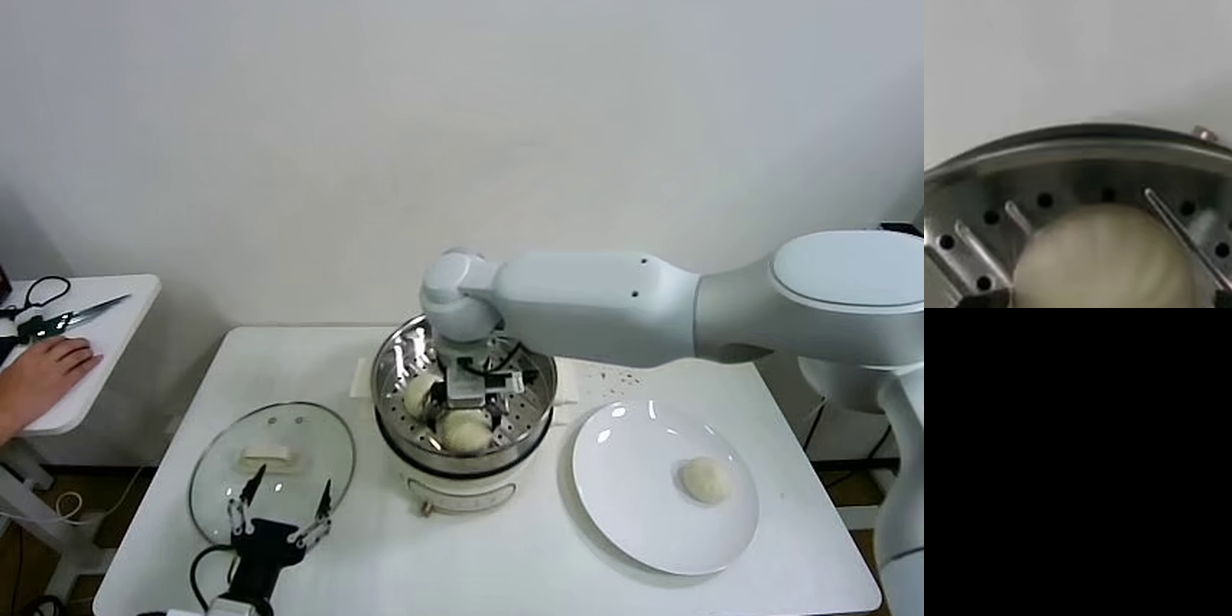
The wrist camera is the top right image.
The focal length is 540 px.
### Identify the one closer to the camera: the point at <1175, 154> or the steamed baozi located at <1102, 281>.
I'd say the point at <1175, 154>.

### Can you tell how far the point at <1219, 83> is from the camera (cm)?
About 38.0 cm from the camera.

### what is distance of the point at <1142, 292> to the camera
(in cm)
Maybe 22.1 cm.

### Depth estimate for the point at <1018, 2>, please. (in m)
0.376 m, roughly.

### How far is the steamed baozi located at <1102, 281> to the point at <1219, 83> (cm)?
Estimated: 20.7 cm.

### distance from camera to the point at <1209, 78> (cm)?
The camera is 37.9 cm from the point at <1209, 78>.

